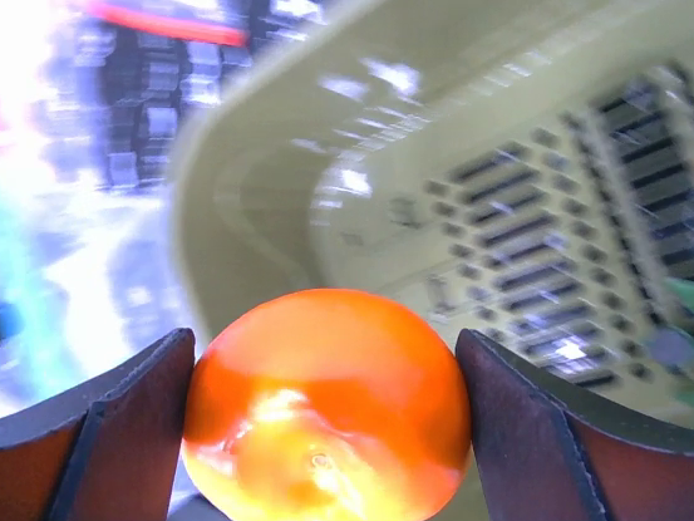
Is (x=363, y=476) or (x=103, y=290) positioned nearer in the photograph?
(x=363, y=476)

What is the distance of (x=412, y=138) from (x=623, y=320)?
0.597 feet

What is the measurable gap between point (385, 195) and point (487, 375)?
0.258 m

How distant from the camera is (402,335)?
12.2cm

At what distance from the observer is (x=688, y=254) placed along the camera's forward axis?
0.289 metres

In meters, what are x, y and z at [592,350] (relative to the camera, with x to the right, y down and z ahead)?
(0.158, 0.058, 0.317)

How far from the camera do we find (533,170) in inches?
12.66

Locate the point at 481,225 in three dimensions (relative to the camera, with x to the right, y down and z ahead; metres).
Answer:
(0.092, -0.024, 0.341)

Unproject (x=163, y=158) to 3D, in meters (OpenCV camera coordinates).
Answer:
(-0.182, -0.101, 0.485)

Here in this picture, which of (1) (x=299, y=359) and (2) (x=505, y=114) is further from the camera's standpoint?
(2) (x=505, y=114)

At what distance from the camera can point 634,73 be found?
29.1 centimetres

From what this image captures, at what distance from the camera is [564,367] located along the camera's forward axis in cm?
32.6

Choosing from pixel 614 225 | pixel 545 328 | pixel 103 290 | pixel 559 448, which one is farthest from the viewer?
pixel 103 290

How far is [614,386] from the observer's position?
31.3cm

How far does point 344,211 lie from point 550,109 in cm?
15.6

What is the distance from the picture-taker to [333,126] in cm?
31.6

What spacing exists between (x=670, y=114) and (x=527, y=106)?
78 mm

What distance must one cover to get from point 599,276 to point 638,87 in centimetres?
11.3

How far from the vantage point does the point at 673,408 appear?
0.981 feet

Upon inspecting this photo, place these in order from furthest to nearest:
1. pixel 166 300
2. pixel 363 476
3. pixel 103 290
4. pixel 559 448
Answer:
pixel 103 290 → pixel 166 300 → pixel 363 476 → pixel 559 448

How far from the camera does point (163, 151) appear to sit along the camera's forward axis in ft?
1.588

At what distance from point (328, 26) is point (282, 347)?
17.2 cm

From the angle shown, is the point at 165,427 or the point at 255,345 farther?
the point at 255,345
